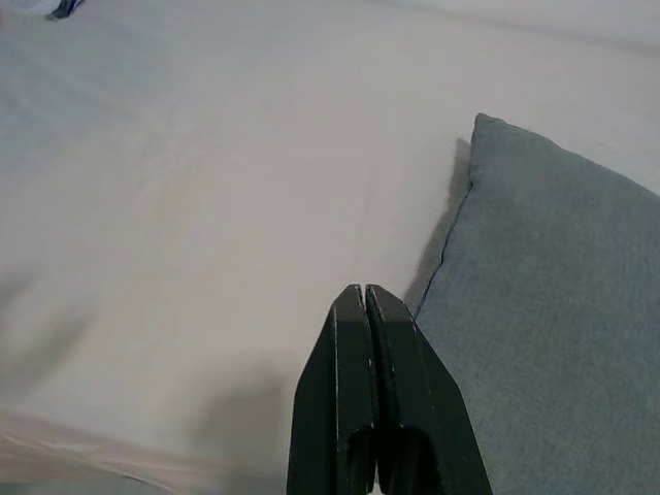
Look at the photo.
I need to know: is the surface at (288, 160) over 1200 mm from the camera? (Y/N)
N.
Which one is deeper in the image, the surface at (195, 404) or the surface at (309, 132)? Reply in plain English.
Looks like the surface at (309, 132).
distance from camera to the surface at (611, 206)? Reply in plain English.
Its depth is about 355 mm.
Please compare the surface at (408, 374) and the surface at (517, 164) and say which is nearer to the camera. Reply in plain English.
Should be the surface at (408, 374).
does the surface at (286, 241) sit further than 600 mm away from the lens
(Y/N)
N.
